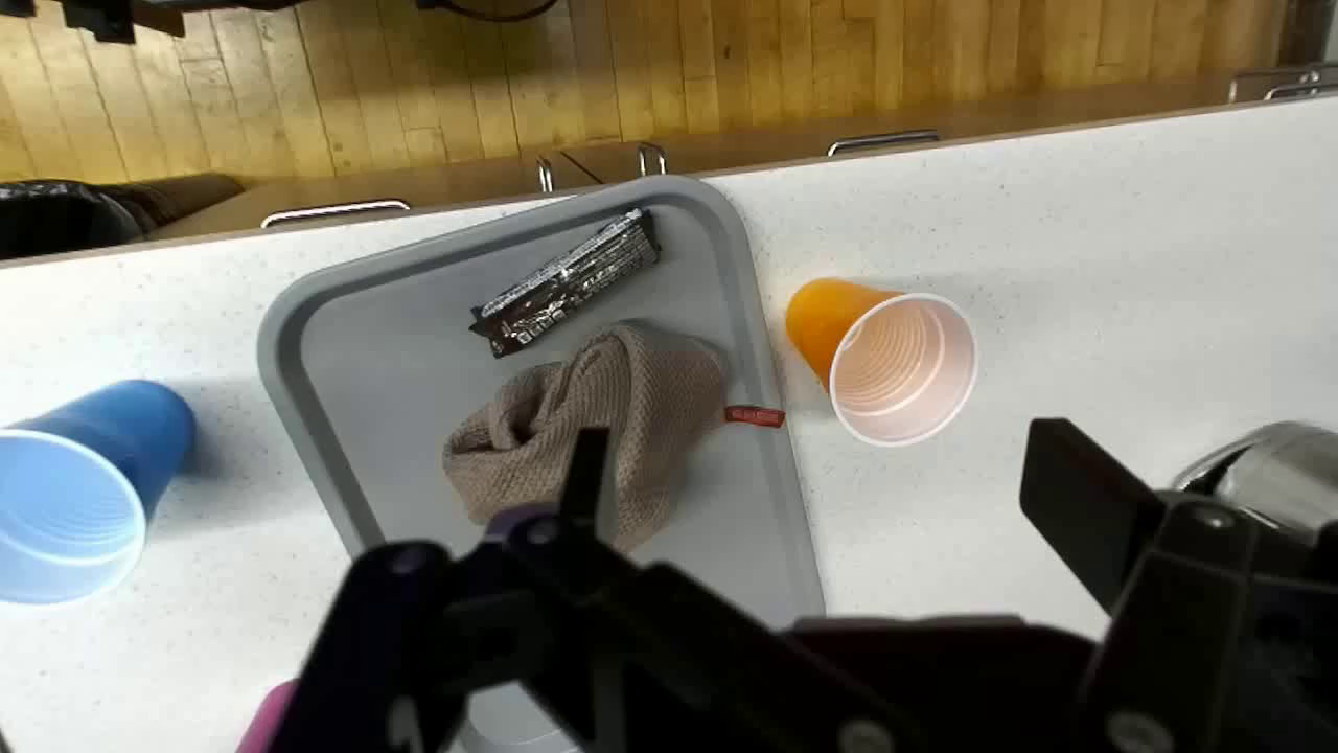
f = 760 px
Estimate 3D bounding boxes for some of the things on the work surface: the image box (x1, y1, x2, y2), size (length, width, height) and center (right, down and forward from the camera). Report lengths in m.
- orange plastic cup: [786, 278, 976, 447]; [0.102, 0.088, 0.126]; [0.125, -0.021, 0.479] m

